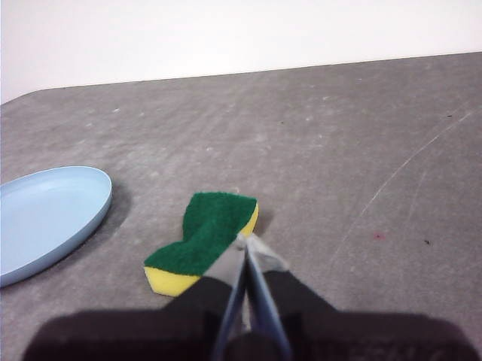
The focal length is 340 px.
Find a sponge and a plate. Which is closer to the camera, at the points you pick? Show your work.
Sponge: at (216, 216), depth ≈ 30.2 cm
Plate: at (54, 207), depth ≈ 41.5 cm
Comparison: 30.2 < 41.5
Closer: sponge
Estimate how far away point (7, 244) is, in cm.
36.7
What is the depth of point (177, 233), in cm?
34.5
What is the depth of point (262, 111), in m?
0.580
